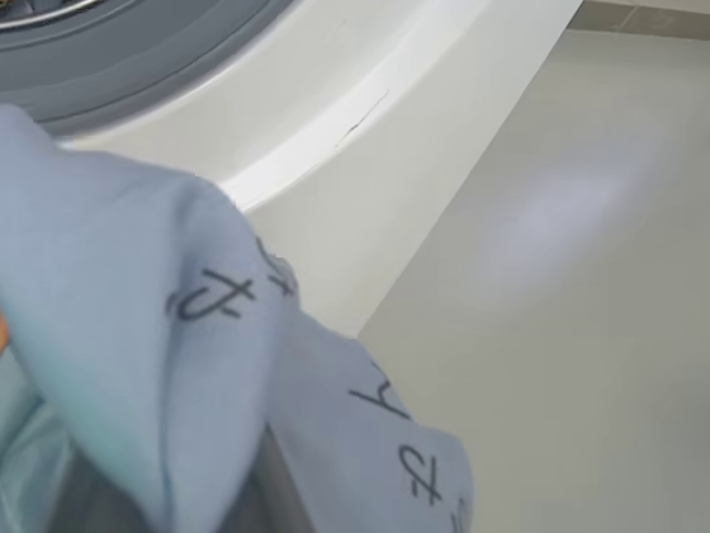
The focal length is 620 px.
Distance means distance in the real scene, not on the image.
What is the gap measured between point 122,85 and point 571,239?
2.493 ft

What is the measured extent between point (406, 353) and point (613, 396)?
23.6 centimetres

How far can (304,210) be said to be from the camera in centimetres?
34.4

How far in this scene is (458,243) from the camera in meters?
0.813

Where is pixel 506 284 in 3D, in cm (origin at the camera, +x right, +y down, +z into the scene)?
(16.9, 1.9, 79.3)

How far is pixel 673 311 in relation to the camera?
2.907 feet

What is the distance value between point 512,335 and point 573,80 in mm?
680

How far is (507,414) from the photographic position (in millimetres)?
661

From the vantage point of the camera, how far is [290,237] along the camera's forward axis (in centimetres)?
35.9

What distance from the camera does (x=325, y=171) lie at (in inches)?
12.83

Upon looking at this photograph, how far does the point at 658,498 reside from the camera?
673 millimetres

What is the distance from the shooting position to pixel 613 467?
675mm

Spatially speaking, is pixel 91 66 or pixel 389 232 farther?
pixel 389 232

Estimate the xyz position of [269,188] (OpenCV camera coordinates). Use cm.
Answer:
(-4.3, -3.9, 31.8)

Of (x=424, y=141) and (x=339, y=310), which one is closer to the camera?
(x=424, y=141)

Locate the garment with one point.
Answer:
(93, 343)

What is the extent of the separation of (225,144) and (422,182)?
13.2cm

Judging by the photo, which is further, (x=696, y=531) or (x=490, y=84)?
(x=696, y=531)
